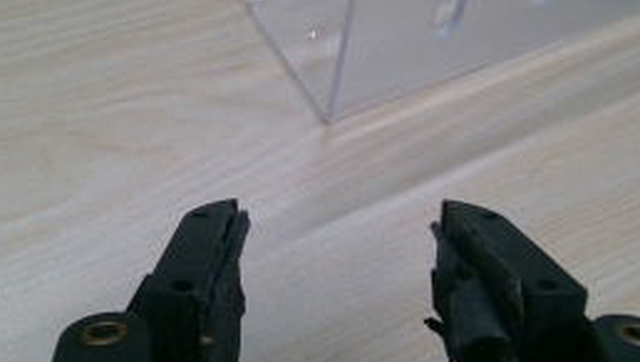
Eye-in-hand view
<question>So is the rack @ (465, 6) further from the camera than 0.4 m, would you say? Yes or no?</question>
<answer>No</answer>
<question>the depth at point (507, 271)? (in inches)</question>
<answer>Maybe 3.1 in.</answer>
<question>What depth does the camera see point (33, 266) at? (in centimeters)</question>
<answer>It's about 14.4 cm away.</answer>
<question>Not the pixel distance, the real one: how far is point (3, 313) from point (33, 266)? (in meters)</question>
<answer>Somewhere around 0.015 m.</answer>
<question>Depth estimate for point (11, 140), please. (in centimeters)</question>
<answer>It's 16.7 cm away.</answer>
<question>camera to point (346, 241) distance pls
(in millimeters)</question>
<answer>Roughly 161 mm.</answer>
